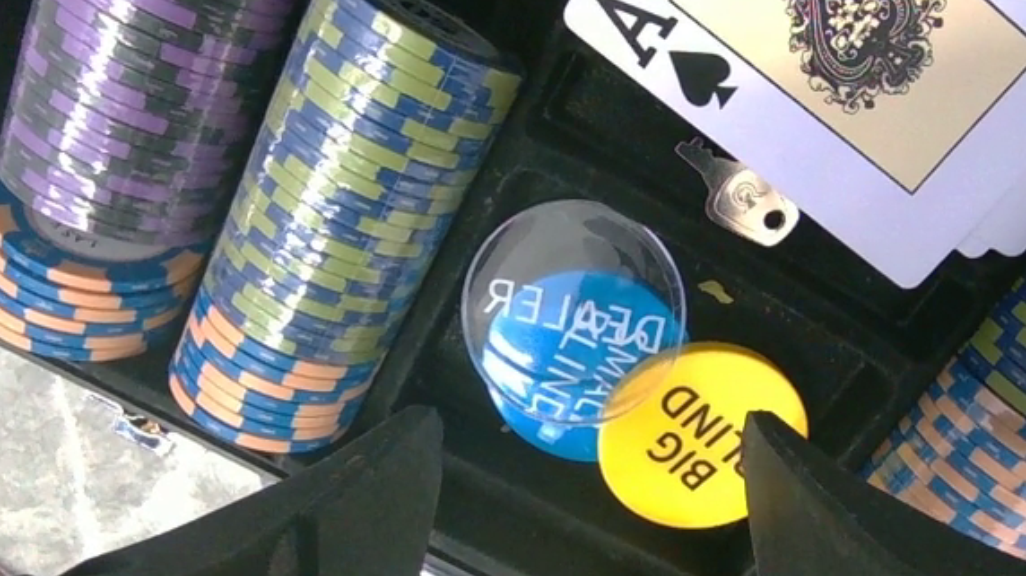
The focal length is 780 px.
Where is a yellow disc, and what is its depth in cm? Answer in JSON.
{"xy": [668, 445], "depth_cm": 18.5}
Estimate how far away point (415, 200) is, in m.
0.14
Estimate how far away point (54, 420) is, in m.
0.21
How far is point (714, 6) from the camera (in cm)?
14.0
